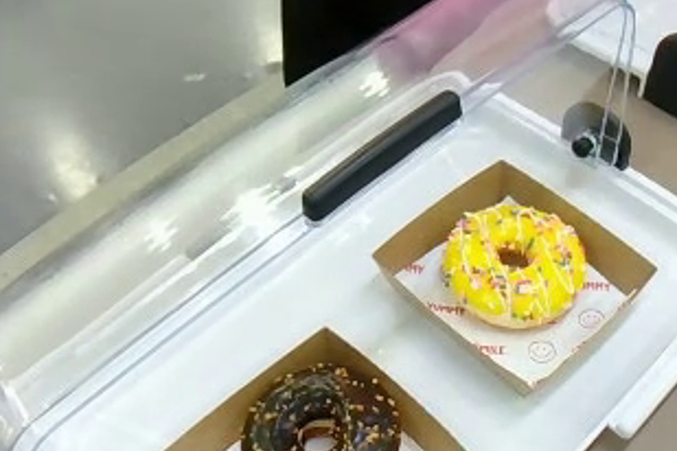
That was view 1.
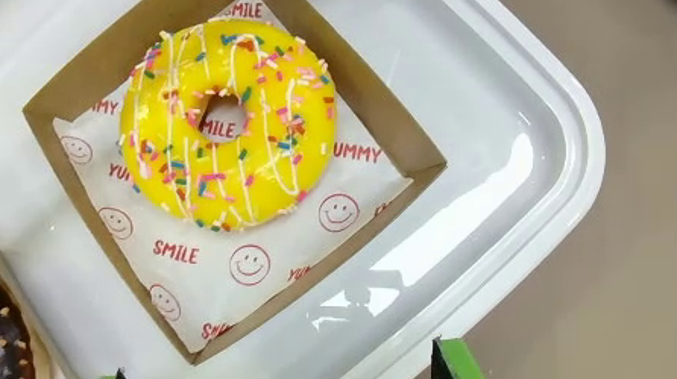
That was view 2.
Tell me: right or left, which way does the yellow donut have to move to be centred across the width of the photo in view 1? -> left
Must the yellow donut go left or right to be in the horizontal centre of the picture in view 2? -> right
